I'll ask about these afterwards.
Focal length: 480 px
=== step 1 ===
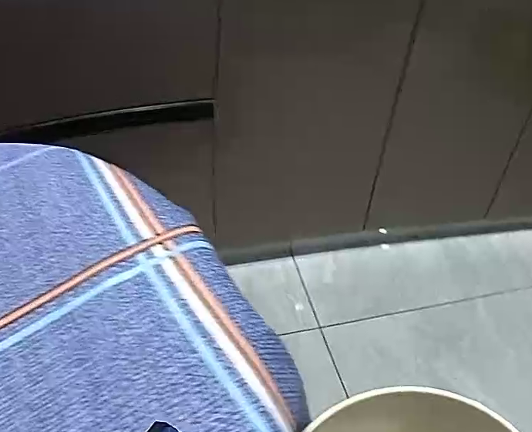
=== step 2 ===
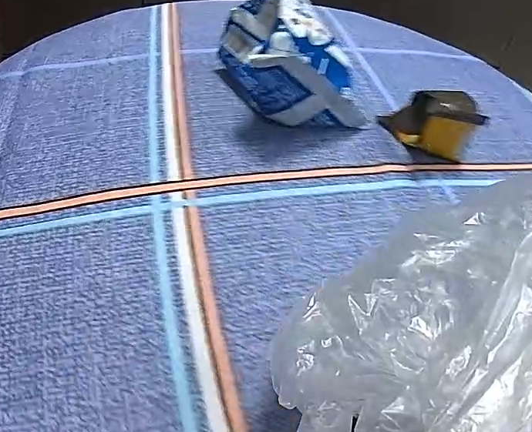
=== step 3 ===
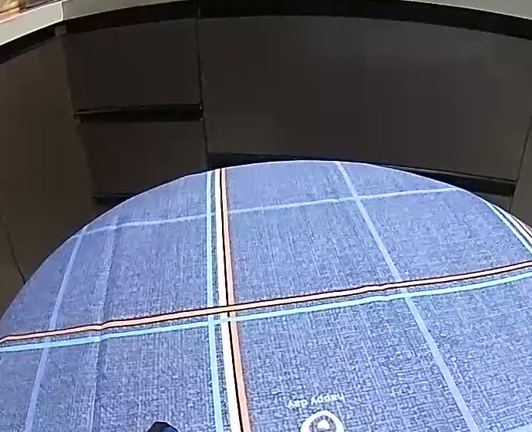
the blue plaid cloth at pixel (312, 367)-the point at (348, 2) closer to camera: The blue plaid cloth at pixel (312, 367).
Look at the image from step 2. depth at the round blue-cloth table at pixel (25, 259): 0.212 m.
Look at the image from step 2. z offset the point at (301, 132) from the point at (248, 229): 0.058 m.
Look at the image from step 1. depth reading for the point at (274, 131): 0.849 m.
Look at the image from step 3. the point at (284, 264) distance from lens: 0.437 m.
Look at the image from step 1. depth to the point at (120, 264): 0.253 m.
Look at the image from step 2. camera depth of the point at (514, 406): 0.069 m.
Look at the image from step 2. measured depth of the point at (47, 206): 0.237 m.
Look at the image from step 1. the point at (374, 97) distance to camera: 0.837 m.
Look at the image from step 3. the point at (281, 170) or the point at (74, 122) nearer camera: The point at (281, 170).
